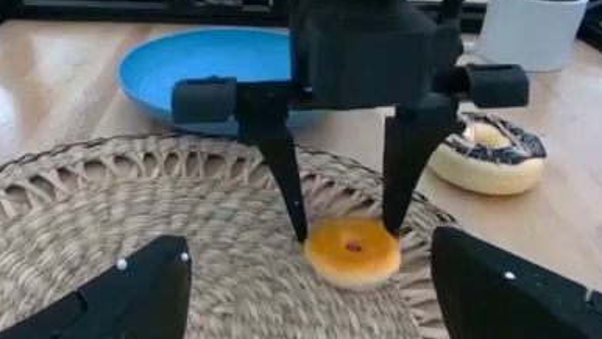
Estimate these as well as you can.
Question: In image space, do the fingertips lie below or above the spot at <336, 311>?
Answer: above

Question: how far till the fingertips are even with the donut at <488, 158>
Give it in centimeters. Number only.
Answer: 21.6

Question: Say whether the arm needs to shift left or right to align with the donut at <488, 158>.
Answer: right

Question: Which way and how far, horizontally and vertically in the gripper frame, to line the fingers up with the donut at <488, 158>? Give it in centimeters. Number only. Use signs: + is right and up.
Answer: (13.3, -5.6)

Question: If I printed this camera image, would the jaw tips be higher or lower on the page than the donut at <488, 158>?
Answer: lower

